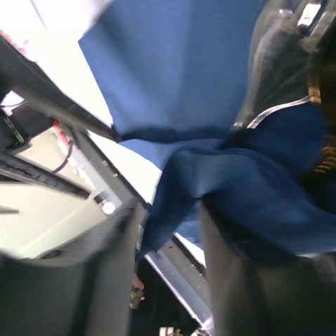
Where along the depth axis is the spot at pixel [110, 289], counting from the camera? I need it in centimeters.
About 7.7 cm
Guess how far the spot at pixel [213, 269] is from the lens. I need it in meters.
About 0.097 m
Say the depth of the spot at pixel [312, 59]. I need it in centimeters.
About 6.0 cm
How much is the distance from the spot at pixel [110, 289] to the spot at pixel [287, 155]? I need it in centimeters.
About 6.6 cm
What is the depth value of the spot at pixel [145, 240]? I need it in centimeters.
About 13.9 cm
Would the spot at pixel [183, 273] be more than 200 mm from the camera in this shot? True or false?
True
